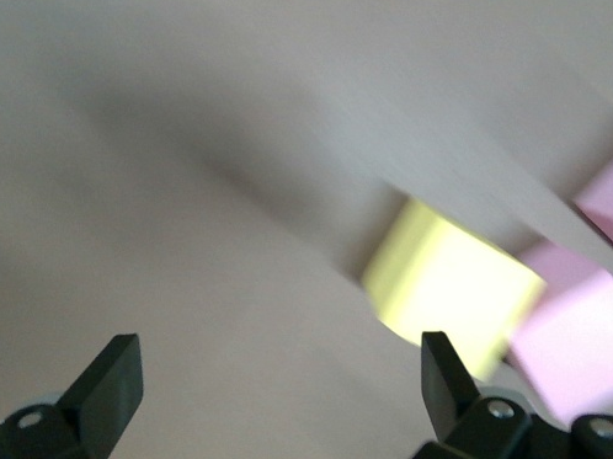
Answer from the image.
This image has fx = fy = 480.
(1) After exchanging the two side halves of this picture, would the left half contain the yellow block at x=432, y=279?
Solution: yes
(2) To shove the yellow block at x=432, y=279 toward the middle of the image, which side of it do you press on, right or left?
Solution: right
